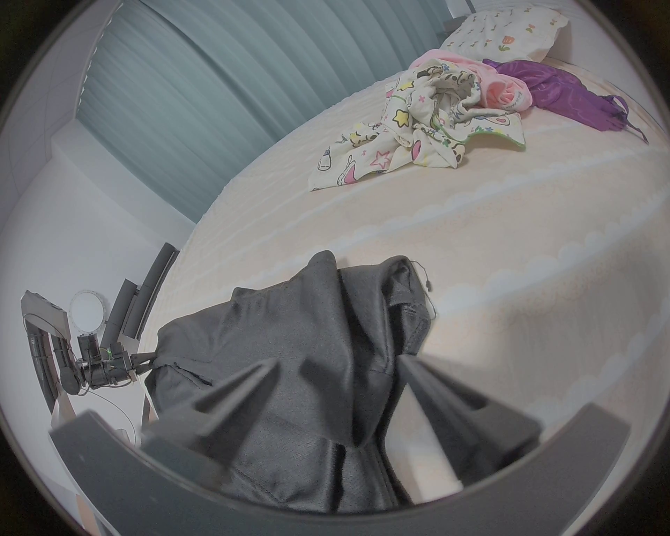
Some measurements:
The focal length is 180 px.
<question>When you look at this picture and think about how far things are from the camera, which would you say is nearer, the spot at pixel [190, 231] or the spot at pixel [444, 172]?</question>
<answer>spot at pixel [444, 172]</answer>
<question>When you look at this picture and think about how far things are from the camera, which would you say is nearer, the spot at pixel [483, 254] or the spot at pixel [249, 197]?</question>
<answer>spot at pixel [483, 254]</answer>
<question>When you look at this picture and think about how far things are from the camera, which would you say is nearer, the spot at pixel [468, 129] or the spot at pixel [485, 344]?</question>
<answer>spot at pixel [485, 344]</answer>
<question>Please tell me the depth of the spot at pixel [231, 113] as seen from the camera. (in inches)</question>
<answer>41.6</answer>
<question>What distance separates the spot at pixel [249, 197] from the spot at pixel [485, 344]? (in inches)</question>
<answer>23.5</answer>
